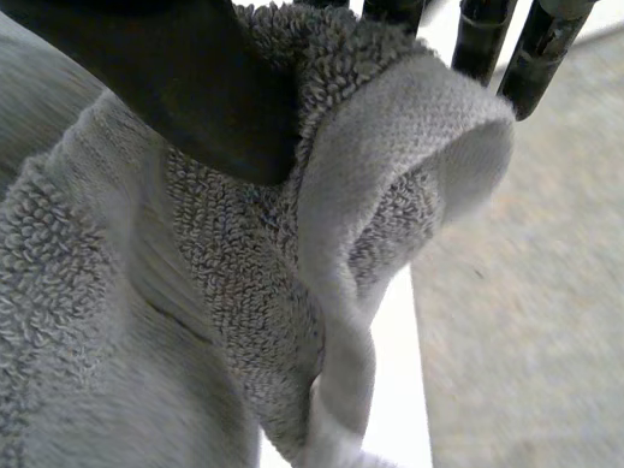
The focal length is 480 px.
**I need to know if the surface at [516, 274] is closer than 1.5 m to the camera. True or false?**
True.

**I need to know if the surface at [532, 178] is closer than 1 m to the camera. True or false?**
True.

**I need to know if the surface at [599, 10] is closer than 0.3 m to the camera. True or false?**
False.

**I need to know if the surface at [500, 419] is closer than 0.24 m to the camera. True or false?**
False.

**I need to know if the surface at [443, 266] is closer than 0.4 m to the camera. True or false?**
False.

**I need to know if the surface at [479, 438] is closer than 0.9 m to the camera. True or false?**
True.

